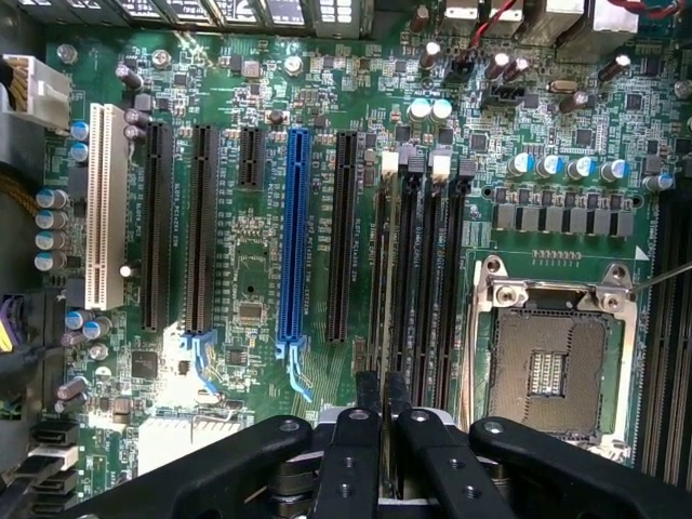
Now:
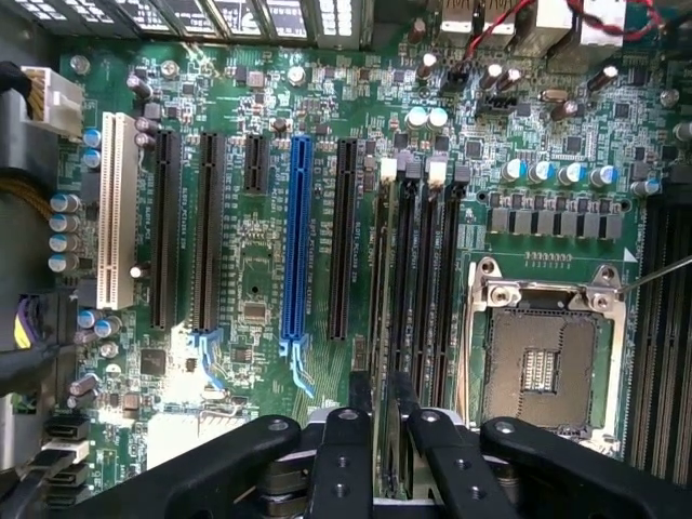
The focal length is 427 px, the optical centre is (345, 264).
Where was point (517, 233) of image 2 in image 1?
[524, 230]
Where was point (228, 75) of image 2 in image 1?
[222, 64]
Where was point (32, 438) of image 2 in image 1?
[18, 444]
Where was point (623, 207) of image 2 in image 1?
[635, 202]
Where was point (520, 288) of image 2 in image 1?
[527, 287]
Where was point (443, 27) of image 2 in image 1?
[448, 14]
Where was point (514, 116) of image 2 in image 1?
[521, 107]
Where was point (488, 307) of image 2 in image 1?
[493, 307]
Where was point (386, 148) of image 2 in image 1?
[387, 141]
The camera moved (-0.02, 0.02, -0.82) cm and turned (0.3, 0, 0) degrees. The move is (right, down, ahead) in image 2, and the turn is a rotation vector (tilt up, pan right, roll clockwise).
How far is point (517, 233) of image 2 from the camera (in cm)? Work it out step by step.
In image 1: (524, 230)
Lens distortion: small
Without the rotation = (524, 230) rotated by (-0.3, 0, 0) degrees = (524, 232)
Shift in x = 524 - 517 = 7 px, too small to triangulate
Estimated depth ~ 19.1 cm
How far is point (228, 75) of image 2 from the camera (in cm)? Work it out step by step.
In image 1: (222, 64)
Lens distortion: small
Without the rotation = (222, 64) rotated by (-0.3, 0, 0) degrees = (222, 67)
Shift in y = 67 - 75 = -8 px, too small to triangulate
Estimated depth ~ 19.3 cm
